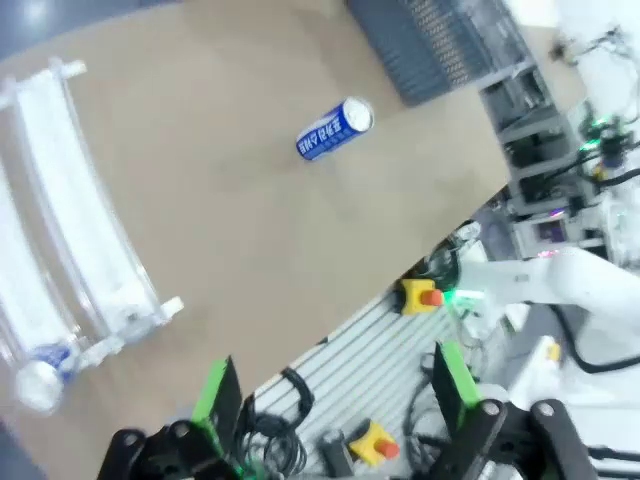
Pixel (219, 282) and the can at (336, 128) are 259 mm apart.
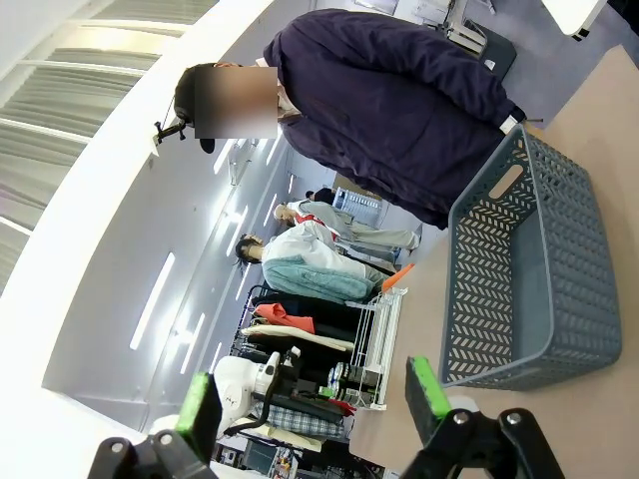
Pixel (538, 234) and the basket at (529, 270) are 62 mm apart.
